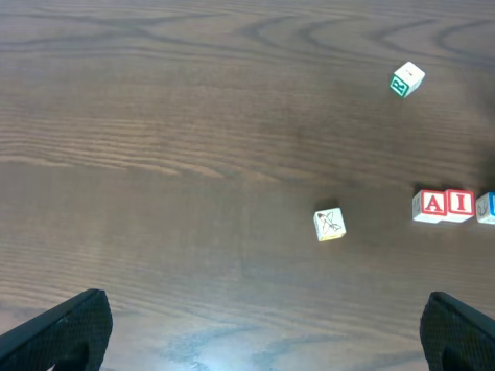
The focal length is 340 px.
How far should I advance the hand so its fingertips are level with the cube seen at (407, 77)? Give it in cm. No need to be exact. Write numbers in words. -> Forty centimetres
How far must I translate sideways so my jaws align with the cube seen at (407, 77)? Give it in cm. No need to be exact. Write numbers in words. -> Right nineteen centimetres
